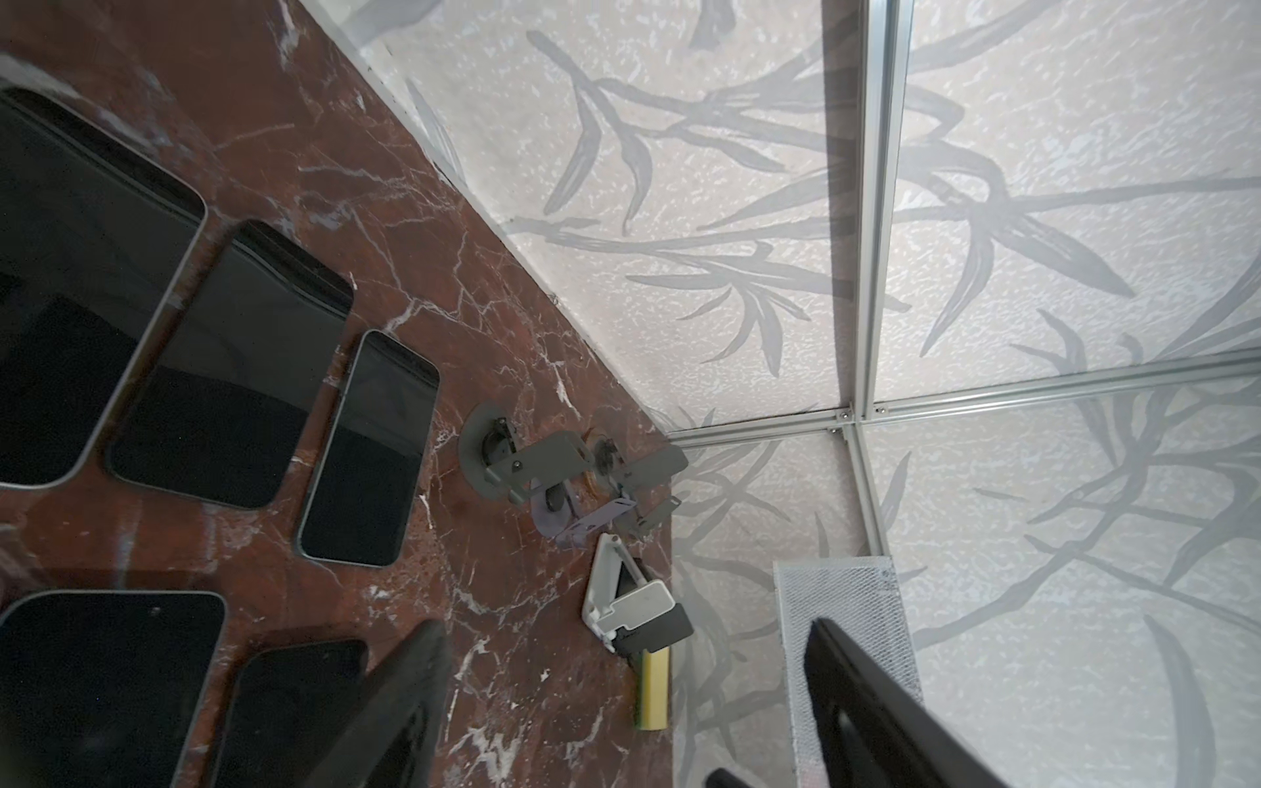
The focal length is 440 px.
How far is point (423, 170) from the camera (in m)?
0.400
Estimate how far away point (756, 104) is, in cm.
40.9
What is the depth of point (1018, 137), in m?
0.426
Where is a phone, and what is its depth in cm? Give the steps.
Pixel: (352, 529)
Edges: (329, 440), (421, 464)
Size in the image = √((421 - 329)² + (464 - 440)²) = 95 px
Physical size ≈ 6.6 cm
Distance = focal length × physical size / size in the image = 440 × 6.6 / 95 = 30.6 cm
